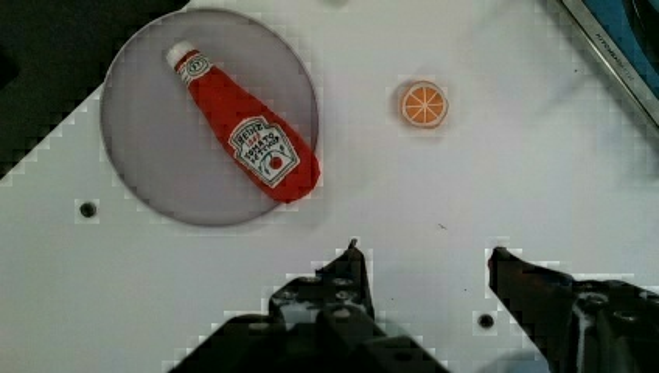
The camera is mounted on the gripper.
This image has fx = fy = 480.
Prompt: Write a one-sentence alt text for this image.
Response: A red ketchup bottle lies on a round grey plate on a white surface, with a small orange-slice object nearby and black gripper fingers at the bottom.

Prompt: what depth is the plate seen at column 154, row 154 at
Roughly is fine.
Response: About 524 millimeters.

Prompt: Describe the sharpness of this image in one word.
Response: Soft

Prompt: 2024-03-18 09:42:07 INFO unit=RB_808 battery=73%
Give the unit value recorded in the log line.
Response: RB_808

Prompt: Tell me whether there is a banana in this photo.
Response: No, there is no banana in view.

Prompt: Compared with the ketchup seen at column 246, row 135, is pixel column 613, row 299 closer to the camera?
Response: yes

